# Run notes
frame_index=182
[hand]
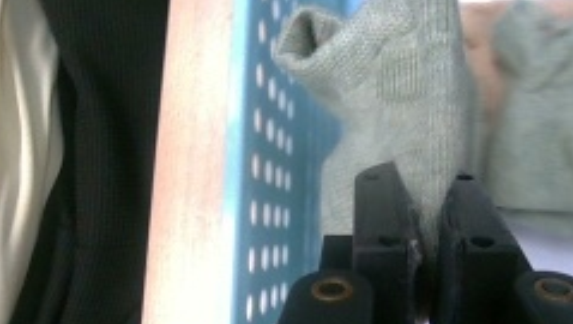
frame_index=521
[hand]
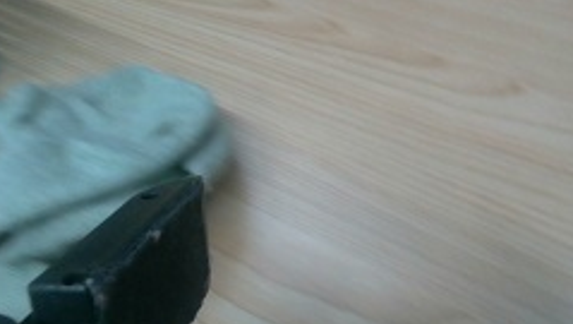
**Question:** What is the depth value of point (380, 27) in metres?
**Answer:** 0.230 m.

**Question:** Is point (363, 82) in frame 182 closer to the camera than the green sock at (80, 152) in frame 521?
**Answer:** Yes.

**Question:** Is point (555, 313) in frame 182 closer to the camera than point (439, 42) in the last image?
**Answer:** Yes.

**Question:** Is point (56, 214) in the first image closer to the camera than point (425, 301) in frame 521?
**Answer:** No.

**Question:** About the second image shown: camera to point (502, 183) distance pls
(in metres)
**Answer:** 0.172 m.

